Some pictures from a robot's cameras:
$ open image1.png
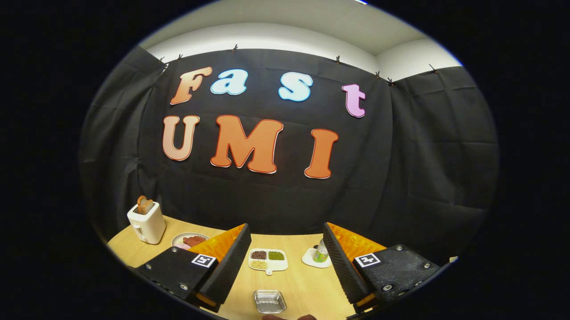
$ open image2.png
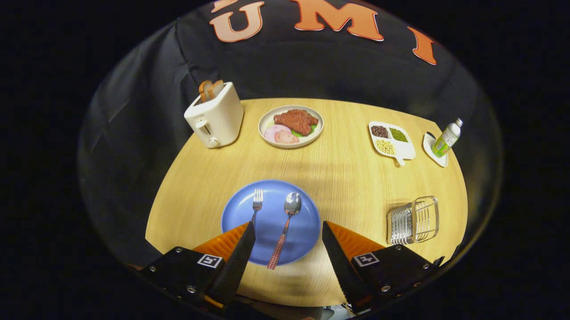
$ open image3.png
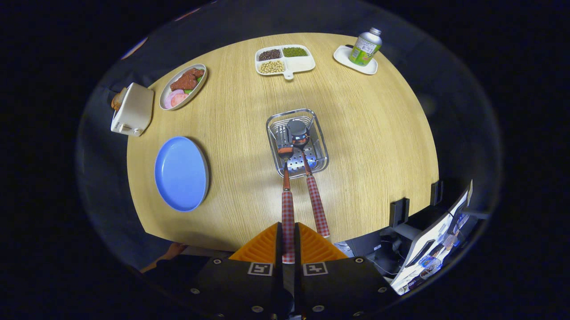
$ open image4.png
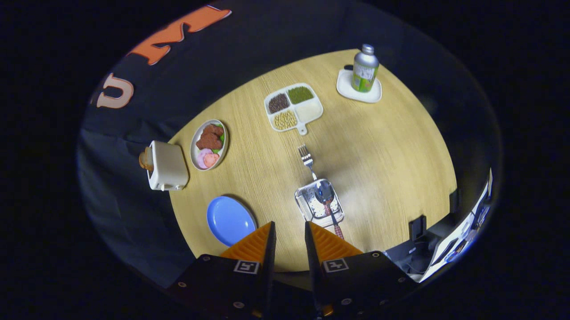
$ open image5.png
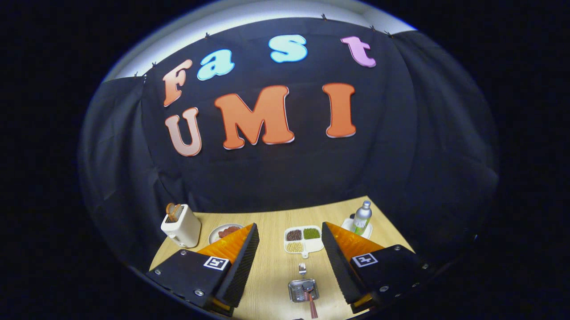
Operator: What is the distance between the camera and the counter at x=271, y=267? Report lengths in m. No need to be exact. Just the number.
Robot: 0.38
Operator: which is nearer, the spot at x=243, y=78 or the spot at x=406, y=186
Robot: spot at x=243, y=78
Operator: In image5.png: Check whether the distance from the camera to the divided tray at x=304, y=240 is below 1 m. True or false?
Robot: True.
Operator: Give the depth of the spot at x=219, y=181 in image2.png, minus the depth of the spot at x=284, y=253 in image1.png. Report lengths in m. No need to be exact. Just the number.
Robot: -0.16
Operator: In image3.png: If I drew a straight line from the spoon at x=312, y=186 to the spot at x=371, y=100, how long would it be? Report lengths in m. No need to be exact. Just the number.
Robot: 0.29
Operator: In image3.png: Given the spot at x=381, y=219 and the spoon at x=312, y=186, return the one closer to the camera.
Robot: spoon at x=312, y=186
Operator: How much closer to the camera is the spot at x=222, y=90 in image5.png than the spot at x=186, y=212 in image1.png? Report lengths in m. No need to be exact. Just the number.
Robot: 0.18
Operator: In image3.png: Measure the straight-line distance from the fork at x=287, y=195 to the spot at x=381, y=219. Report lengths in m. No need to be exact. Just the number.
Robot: 0.27
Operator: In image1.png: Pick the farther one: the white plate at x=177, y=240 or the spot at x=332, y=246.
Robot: white plate at x=177, y=240
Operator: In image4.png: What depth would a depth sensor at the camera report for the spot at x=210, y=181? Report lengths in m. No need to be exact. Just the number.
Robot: 0.46
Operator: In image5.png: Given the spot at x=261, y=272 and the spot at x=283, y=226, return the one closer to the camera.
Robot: spot at x=261, y=272
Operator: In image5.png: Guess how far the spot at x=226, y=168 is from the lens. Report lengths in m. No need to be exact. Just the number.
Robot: 0.75
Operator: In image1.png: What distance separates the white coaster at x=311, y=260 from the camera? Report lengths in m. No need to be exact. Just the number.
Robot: 0.47
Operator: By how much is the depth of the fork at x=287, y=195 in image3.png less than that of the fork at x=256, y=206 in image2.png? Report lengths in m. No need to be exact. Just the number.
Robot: 0.14
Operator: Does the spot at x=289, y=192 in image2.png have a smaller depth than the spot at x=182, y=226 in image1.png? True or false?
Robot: True.
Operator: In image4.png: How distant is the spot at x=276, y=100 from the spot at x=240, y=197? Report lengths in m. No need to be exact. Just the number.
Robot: 0.35
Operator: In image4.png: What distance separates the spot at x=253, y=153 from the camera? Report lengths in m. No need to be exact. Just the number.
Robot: 0.41
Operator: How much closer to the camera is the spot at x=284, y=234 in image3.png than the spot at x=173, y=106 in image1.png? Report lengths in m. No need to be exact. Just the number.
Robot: 0.50
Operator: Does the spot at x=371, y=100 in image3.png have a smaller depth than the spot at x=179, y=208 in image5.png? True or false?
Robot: True.
